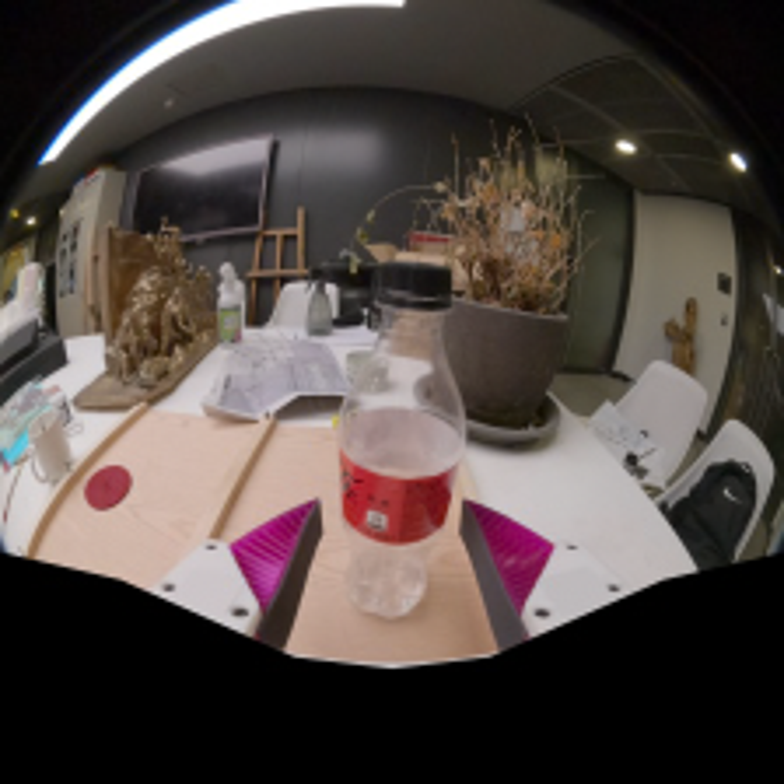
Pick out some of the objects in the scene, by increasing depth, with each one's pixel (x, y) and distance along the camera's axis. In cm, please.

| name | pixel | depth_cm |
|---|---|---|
| wooden board | [197, 477] | 30.8 |
| grey plant pot | [502, 362] | 40.1 |
| bronze figurine sculpture | [169, 320] | 54.6 |
| paper sheet | [260, 376] | 58.5 |
| white spray bottle | [229, 292] | 70.9 |
| paper sheet | [614, 428] | 97.1 |
| white chair | [292, 306] | 172.8 |
| black television | [218, 190] | 175.5 |
| wooden easel | [257, 274] | 210.7 |

